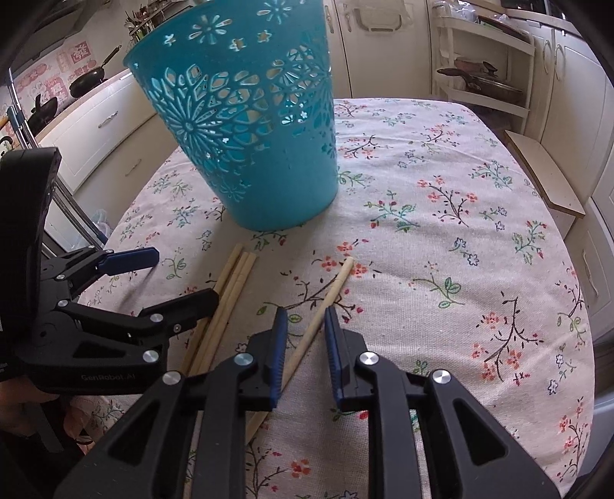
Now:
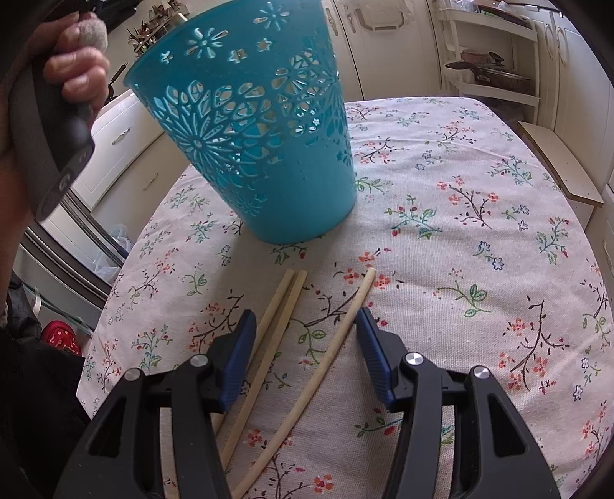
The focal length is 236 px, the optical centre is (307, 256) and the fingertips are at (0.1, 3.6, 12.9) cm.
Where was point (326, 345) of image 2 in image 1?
[302, 329]
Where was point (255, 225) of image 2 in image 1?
[237, 211]
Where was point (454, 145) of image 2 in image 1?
[437, 147]
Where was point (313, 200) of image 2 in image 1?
[296, 188]
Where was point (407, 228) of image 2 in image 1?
[386, 221]
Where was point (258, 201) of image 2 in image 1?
[242, 186]
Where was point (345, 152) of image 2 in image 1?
[330, 145]
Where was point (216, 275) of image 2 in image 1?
[195, 259]
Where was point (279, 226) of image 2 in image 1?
[261, 212]
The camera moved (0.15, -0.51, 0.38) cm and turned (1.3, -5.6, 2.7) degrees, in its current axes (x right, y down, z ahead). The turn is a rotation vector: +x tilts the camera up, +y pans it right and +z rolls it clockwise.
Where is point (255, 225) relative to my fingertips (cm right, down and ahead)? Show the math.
In image 1: (237, 211)
Lens distortion: small
Without the rotation = (237, 211) rotated by (-1.3, 5.6, -2.7) degrees = (260, 220)
Shift in x = 260 − 255 = 5 px, too small to triangulate
Depth by eye ≈ 16.6 cm
Right of the camera = (x − centre x) × depth ÷ focal length = (255 − 307) × 16.6 ÷ 236 = -3.7 cm
Down from the camera = (y − centre y) × depth ÷ focal length = (225 − 256) × 16.6 ÷ 236 = -2.2 cm
Offset = (right, down, depth) − fingertips = (-3.7, -2.2, 16.6) − (0.1, 3.6, 12.9) = (-3.8, -5.8, 3.7) cm
Between the fingers? no
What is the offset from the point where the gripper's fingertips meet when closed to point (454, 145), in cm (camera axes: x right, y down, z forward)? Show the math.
In image 1: (437, 147)
Lens distortion: too large to triangulate
Depth by eye ≈ 18.5 cm
Right of the camera ≈ 14.9 cm
Down from the camera ≈ -11.2 cm
Offset = (right, down, depth) − fingertips = (14.9, -11.2, 18.5) − (0.1, 3.6, 12.9) = (14.8, -14.8, 5.6) cm
Between the fingers? no
